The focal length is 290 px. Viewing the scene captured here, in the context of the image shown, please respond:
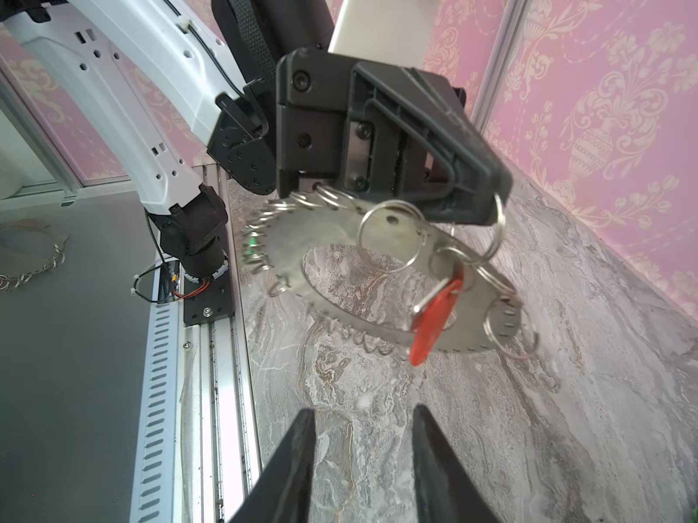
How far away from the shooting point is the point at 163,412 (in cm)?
37.9

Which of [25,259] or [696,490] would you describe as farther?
[25,259]

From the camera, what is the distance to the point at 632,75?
506 mm

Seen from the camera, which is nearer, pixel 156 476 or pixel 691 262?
pixel 156 476

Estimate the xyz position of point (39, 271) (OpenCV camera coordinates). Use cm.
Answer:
(-50.1, 1.4, 50.1)

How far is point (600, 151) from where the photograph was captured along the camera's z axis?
0.581 m

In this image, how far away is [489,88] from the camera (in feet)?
2.590

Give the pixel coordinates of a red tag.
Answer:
(434, 316)

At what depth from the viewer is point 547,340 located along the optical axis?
0.450 metres

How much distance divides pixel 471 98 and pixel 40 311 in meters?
1.015

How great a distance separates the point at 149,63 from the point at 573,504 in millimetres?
584

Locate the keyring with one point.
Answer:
[290,244]

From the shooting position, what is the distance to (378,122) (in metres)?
0.123

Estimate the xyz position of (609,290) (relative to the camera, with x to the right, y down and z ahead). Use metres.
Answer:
(0.471, 0.049, 0.512)

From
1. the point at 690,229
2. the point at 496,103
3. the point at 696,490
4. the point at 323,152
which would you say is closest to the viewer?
the point at 323,152

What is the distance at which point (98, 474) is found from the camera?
0.341 m

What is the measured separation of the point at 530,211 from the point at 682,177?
0.769 feet

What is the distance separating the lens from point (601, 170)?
0.587m

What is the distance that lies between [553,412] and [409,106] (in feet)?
1.471
